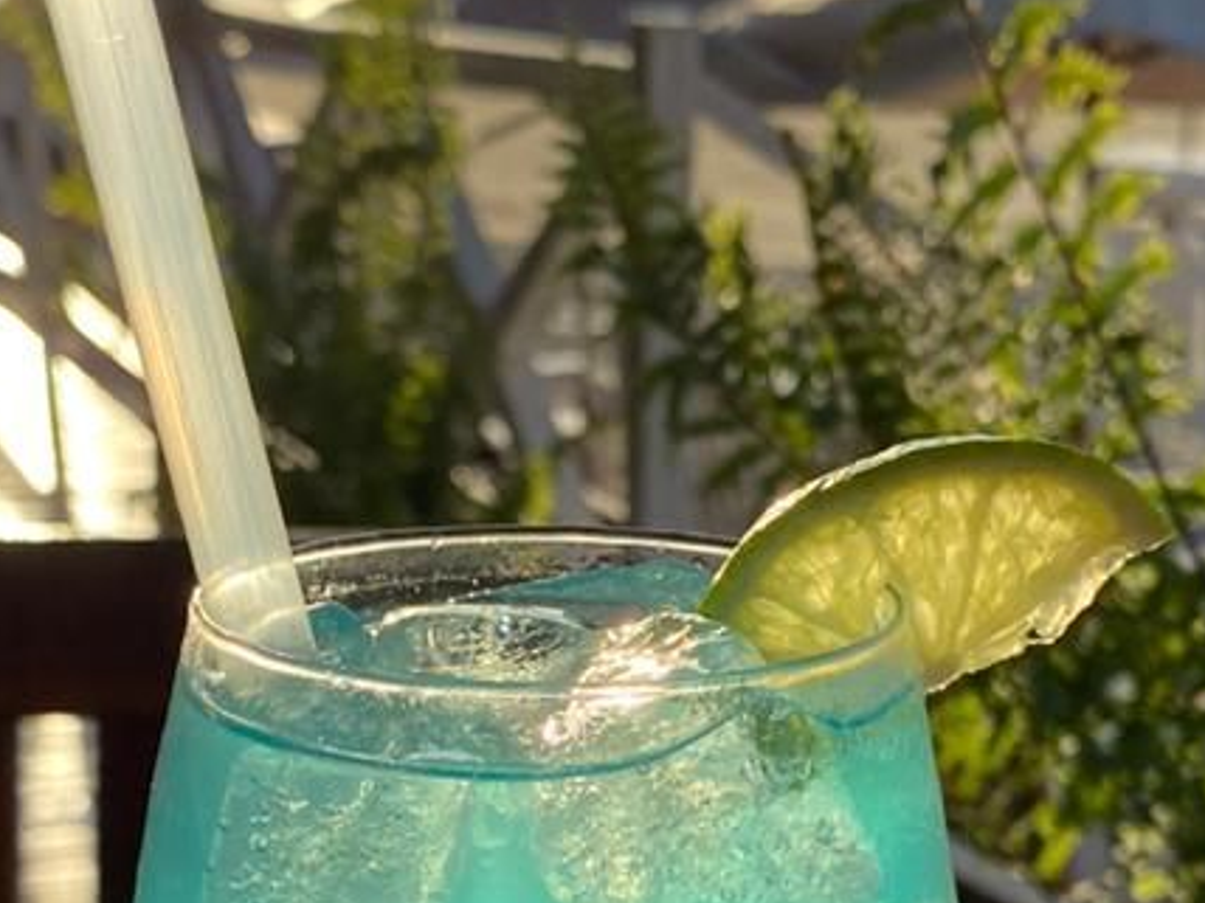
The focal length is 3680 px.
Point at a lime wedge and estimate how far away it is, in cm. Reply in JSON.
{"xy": [933, 552], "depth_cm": 36.8}
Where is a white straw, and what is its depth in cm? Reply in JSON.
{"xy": [102, 18], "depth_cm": 36.3}
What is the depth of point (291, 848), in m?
0.346
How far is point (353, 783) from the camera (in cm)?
34.2
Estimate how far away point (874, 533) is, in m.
0.362
